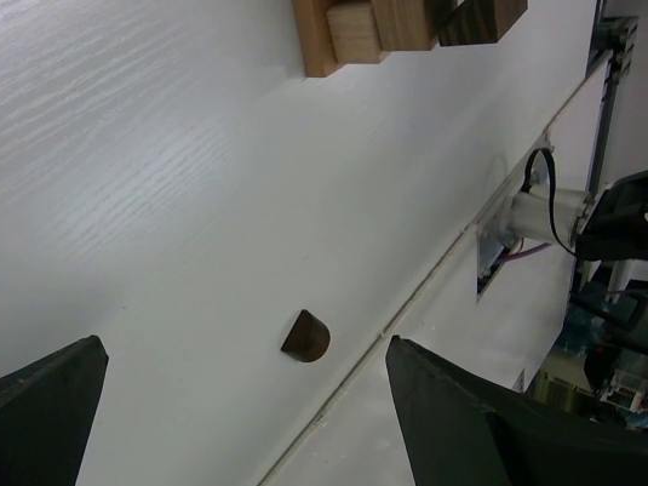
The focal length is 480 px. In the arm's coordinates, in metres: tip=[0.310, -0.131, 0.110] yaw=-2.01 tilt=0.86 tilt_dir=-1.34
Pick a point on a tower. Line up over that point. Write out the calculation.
Tower: pixel (394, 24)
Spot straight below the gripper: (93, 268)
Offset right in the picture ≈ 0.148 m
Offset up in the picture ≈ 0.108 m
Picture right, in the arm's axes = (cos(yaw), sin(yaw)) = (cos(-2.01), sin(-2.01)) = (-0.425, -0.905)
Picture up, in the arm's axes = (-sin(yaw), cos(yaw)) = (0.905, -0.425)
Move = offset right × picture right + offset up × picture up = 0.148 × (-0.425, -0.905) + 0.108 × (0.905, -0.425) = (0.035, -0.180) m
Goal = tip + move = (0.310, -0.131) + (0.035, -0.180) = (0.345, -0.311) m
Distance to move = √(0.035² + (-0.180)²) = 0.183 m
Lined up before the move (within 0.02 m)? 0.183 ≥ 0.02, so no
